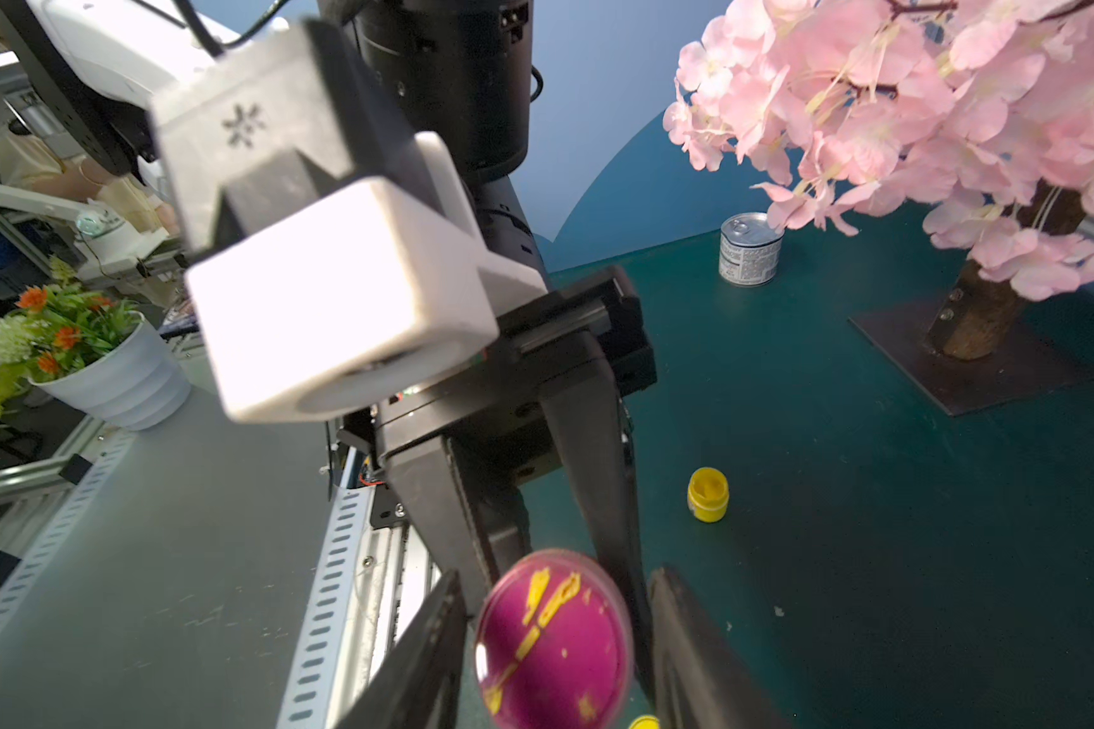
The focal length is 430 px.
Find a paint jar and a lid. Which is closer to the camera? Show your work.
Paint jar: pixel (555, 630), depth ≈ 8.1 cm
Lid: pixel (748, 230), depth ≈ 57.6 cm
Comparison: 8.1 < 57.6
Closer to the camera: paint jar
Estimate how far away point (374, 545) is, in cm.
42.2
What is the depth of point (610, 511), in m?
0.115
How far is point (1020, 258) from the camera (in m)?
0.224
